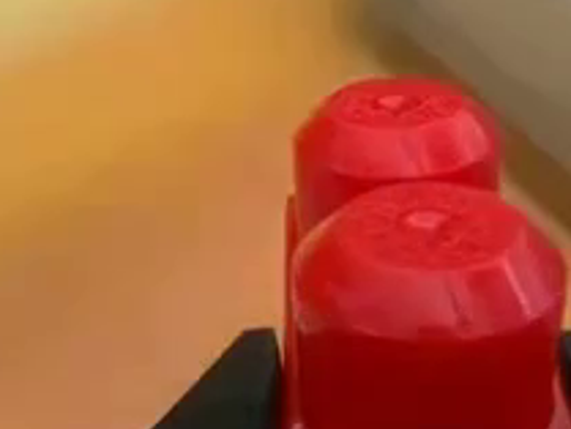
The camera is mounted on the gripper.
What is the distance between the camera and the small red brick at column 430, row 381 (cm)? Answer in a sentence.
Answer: The distance between the lens and the small red brick at column 430, row 381 is 7.4 cm.
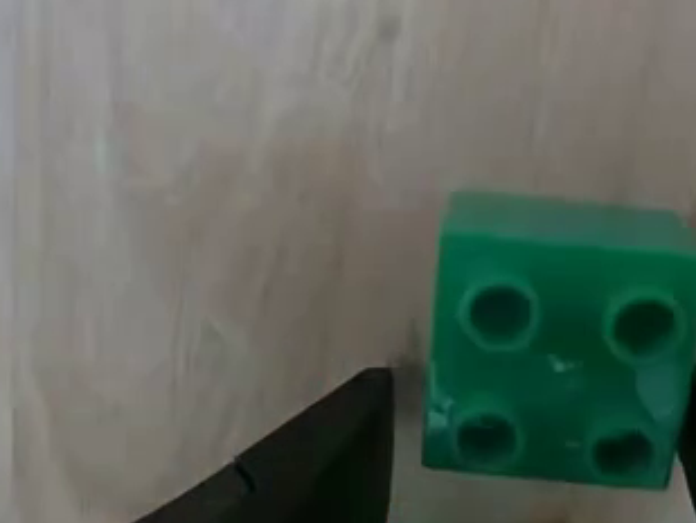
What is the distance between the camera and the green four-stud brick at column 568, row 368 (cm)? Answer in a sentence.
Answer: The distance between the lens and the green four-stud brick at column 568, row 368 is 8.0 cm.
